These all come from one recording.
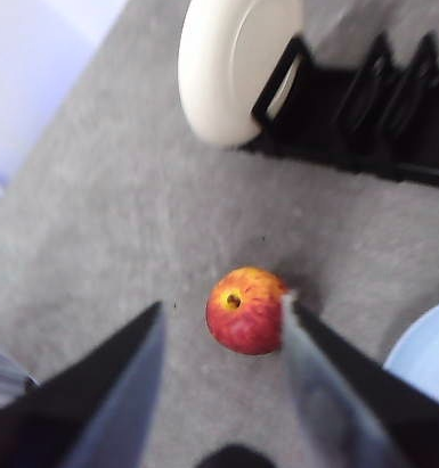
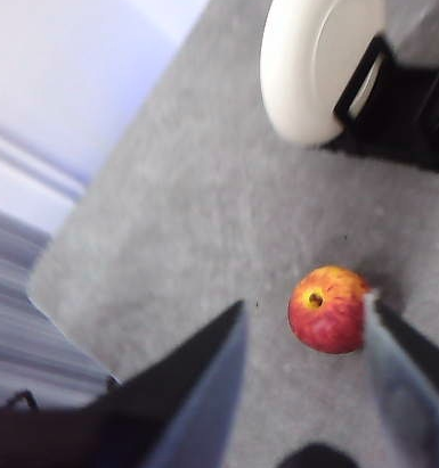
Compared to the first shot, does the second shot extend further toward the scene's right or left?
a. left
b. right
a.
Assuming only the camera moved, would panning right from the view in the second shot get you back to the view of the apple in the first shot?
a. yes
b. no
a.
